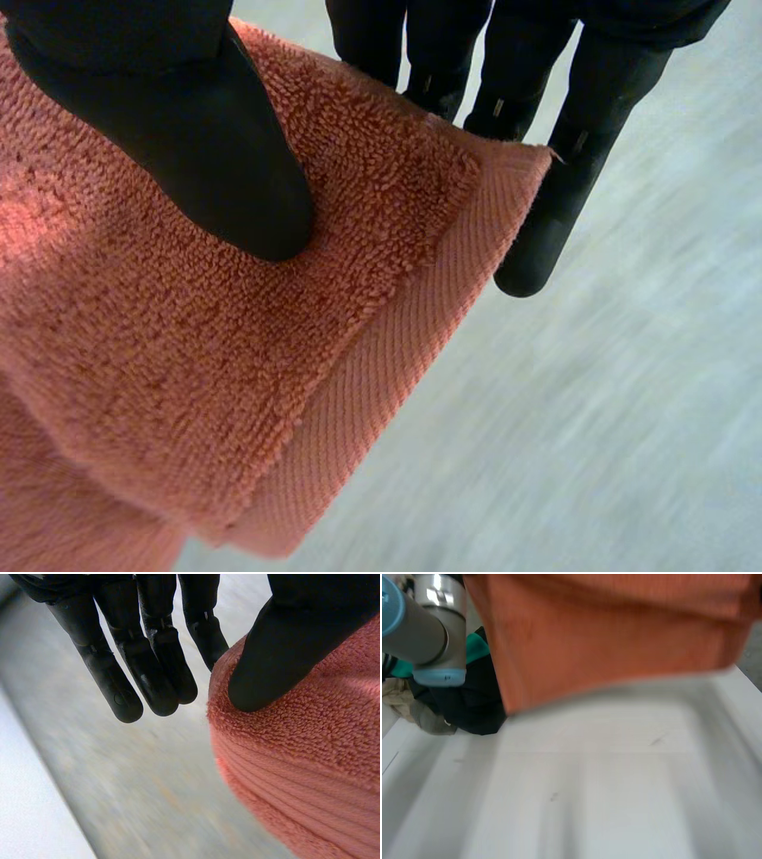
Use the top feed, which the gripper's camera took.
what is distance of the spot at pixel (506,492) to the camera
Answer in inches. Around 22.7 inches.
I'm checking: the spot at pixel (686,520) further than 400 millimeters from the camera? Yes.
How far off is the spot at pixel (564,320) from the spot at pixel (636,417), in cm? Around 16.3 centimeters.
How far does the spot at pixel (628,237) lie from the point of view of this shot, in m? Around 0.638 meters.
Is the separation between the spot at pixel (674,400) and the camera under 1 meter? Yes.
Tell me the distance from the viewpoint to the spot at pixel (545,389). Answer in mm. Around 598 millimeters.
